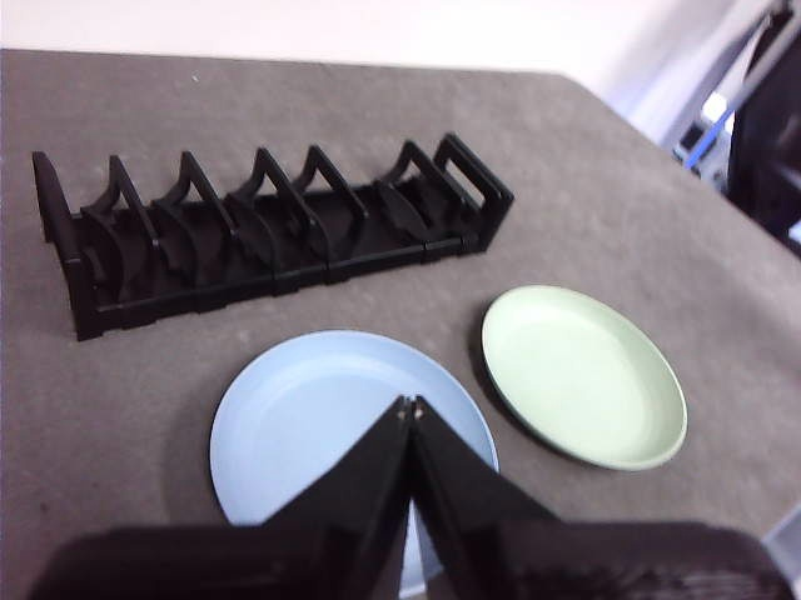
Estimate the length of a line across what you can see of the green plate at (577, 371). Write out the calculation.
Physical size ≈ 19.9 cm
Edge pixels: (487, 313), (681, 442)
Size in the image = sqrt((681 - 487)^2 + (442 - 313)^2) = 233 px
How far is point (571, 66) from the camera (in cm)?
115.1
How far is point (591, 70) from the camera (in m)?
1.195
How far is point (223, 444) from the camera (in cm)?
36.7
